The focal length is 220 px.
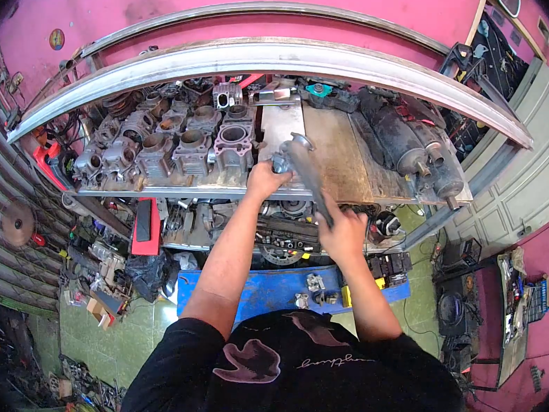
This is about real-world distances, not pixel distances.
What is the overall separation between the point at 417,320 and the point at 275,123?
1684mm

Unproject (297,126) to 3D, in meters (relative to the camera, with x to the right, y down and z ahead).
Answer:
(0.077, -0.268, 0.689)

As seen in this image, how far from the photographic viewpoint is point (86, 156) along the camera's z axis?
49.8 cm

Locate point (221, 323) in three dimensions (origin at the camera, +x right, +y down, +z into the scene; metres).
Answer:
(-0.088, 0.197, 0.315)

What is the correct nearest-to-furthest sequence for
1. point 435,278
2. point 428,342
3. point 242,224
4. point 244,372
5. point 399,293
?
point 244,372, point 242,224, point 399,293, point 428,342, point 435,278

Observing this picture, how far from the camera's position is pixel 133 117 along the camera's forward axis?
22.59 inches

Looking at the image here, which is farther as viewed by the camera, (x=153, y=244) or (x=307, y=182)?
(x=153, y=244)

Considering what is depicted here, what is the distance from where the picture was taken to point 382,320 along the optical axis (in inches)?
13.54

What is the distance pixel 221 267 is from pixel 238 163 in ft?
0.945

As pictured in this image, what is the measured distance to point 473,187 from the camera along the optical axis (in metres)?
0.579

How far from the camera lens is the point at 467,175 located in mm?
1193

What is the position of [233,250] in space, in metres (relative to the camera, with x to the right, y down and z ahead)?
(-0.079, 0.085, 0.406)

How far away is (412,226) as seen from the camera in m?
1.563

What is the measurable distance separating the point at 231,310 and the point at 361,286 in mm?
249

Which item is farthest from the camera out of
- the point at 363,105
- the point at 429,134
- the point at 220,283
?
the point at 363,105

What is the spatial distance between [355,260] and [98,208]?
1082 mm

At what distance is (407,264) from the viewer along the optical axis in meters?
0.931

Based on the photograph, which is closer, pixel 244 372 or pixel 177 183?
pixel 244 372

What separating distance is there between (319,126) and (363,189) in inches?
10.93

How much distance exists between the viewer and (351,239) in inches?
15.07

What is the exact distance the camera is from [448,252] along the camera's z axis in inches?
54.64

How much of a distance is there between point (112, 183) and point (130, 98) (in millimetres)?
390

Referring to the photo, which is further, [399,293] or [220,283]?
[399,293]
